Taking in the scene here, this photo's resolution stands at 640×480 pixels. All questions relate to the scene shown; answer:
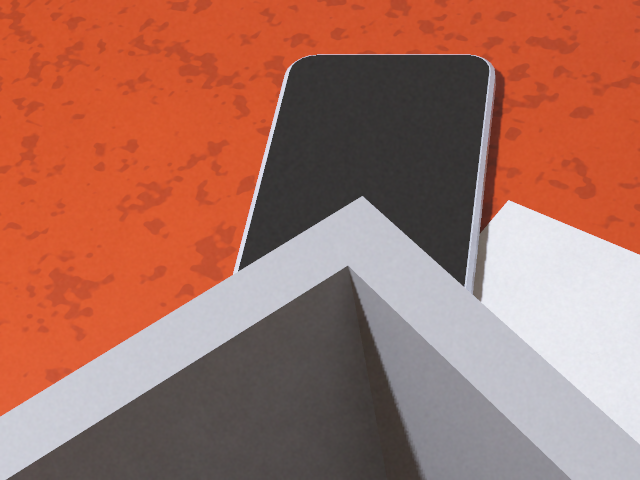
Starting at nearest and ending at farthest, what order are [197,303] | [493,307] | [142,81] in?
1. [197,303]
2. [493,307]
3. [142,81]

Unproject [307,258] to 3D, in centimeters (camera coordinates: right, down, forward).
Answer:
(-0.2, 0.3, 22.6)

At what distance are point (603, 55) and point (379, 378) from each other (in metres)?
0.295

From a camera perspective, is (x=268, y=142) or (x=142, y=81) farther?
(x=142, y=81)

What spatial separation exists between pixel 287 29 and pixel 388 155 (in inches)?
3.66

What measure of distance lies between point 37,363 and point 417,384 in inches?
9.56

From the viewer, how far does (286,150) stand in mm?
481

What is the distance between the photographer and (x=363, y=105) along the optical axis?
1.613 ft

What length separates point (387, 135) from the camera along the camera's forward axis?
0.479m

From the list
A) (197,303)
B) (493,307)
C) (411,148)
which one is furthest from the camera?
(411,148)

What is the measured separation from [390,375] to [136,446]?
0.045 metres

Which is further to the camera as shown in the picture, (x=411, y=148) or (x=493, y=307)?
(x=411, y=148)

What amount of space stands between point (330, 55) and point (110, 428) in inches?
12.51

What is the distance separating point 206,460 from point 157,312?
223 millimetres

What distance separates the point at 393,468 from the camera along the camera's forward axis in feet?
0.857

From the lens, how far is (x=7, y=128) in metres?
0.523

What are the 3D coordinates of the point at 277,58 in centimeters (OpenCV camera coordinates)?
(-1.6, -6.9, 52.9)

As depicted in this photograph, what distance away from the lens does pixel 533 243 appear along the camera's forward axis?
0.448 meters

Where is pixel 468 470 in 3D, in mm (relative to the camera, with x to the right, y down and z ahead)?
(24, 37, 226)

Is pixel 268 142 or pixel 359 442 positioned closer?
pixel 359 442

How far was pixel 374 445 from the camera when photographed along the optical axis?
0.259m

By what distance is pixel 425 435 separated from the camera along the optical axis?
0.771 ft

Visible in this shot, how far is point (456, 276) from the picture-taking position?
432mm
